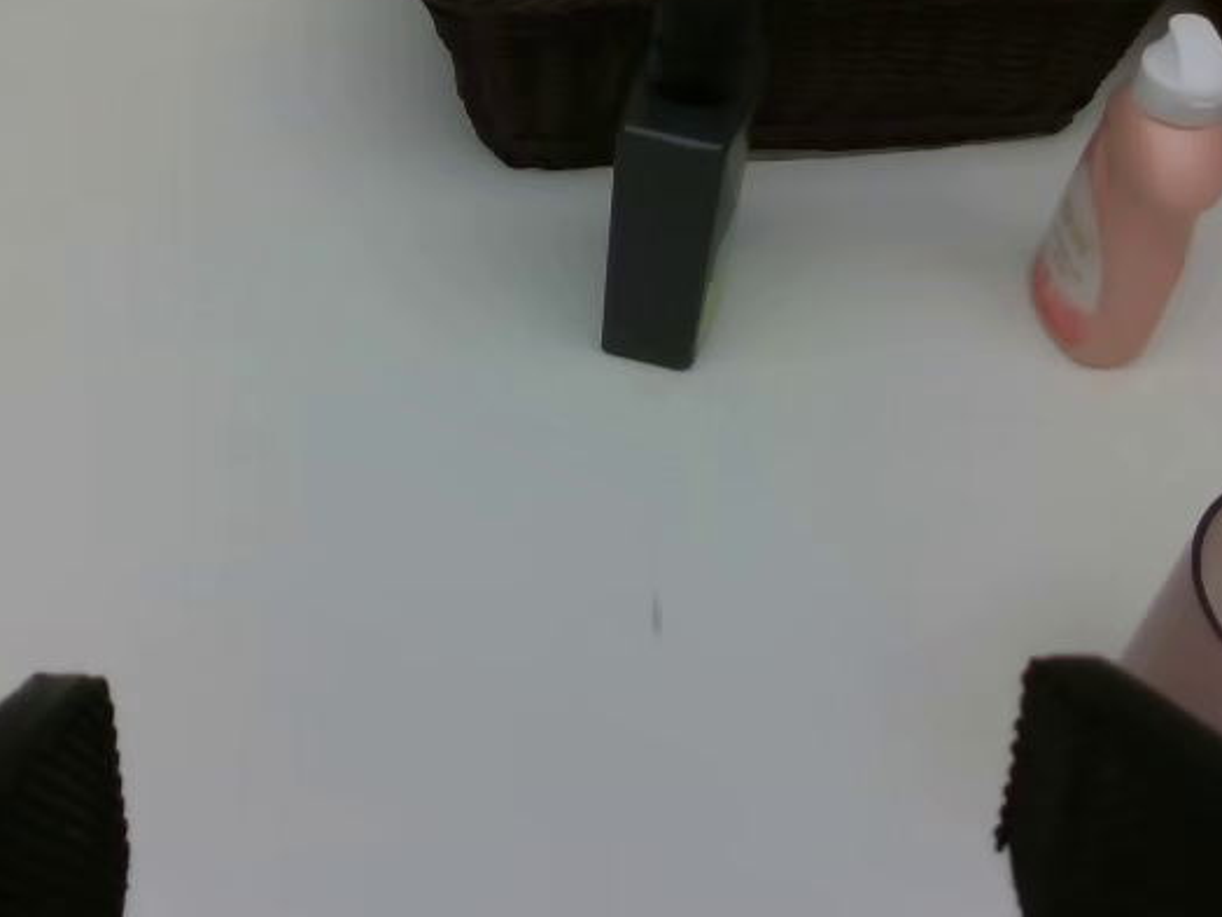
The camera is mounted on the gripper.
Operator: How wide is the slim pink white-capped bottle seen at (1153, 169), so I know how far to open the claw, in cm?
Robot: 4.1
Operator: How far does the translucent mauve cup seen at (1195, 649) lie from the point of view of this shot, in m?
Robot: 0.329
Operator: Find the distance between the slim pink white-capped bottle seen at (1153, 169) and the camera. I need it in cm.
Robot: 42.5
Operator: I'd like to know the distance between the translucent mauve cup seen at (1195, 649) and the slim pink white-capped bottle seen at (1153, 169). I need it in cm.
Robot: 15.9
